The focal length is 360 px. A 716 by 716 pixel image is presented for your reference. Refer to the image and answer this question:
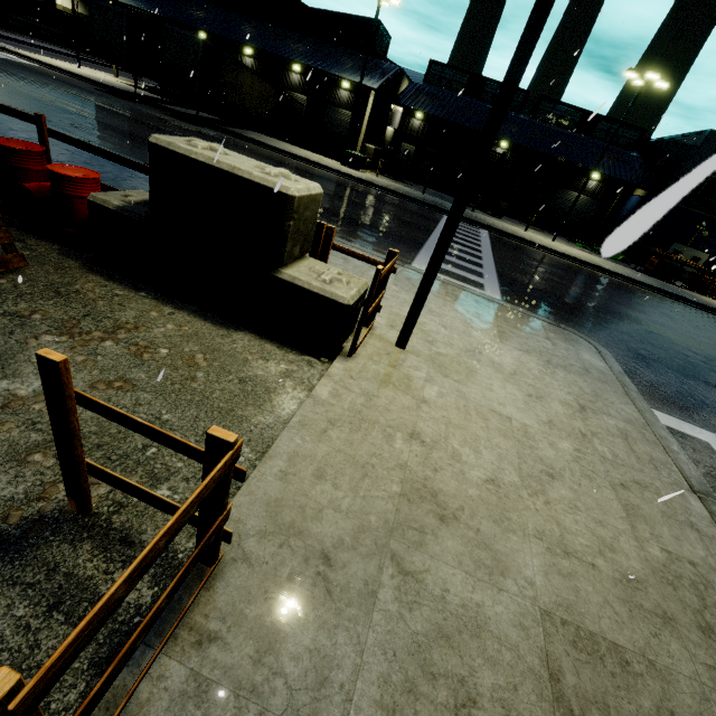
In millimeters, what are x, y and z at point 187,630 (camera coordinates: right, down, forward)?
(-975, 1558, 2047)

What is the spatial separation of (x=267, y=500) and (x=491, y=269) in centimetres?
1298

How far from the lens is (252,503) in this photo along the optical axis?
110 inches

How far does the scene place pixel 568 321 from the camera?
10.7 metres

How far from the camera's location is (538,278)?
1477cm

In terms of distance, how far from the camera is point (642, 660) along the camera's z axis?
8.75 ft

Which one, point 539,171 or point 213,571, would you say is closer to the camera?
point 213,571

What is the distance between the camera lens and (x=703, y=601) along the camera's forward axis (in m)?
3.28

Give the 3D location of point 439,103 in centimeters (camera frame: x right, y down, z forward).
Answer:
(768, -2411, 3391)

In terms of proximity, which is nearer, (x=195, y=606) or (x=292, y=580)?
(x=195, y=606)

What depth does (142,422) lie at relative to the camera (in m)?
1.95

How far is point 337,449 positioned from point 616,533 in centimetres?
301

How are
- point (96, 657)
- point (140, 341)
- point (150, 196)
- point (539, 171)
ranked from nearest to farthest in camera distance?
point (96, 657) → point (140, 341) → point (150, 196) → point (539, 171)

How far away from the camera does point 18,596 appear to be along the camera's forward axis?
2.07 metres

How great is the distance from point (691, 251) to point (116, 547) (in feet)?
138

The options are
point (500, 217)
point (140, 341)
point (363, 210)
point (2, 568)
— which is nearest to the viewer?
point (2, 568)

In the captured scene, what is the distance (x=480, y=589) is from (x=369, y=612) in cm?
94

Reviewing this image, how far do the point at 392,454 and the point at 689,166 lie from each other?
38.4 metres

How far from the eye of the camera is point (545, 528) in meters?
3.45

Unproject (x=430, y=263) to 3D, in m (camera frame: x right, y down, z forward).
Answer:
(0.99, -1.29, 4.89)

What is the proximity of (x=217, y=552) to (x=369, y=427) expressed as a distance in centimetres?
198

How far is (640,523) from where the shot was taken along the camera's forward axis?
3904mm
